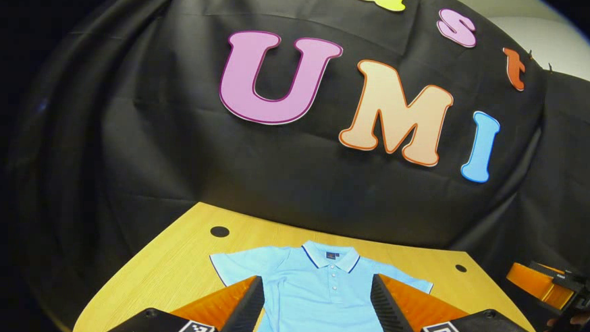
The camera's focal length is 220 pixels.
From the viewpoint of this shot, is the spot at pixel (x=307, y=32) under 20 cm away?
no

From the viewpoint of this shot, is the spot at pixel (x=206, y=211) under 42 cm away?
no

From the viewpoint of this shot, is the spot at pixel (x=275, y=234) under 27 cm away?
no

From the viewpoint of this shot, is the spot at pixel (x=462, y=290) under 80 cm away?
yes

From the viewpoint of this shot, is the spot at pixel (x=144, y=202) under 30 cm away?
no

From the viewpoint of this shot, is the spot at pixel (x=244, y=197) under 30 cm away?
no

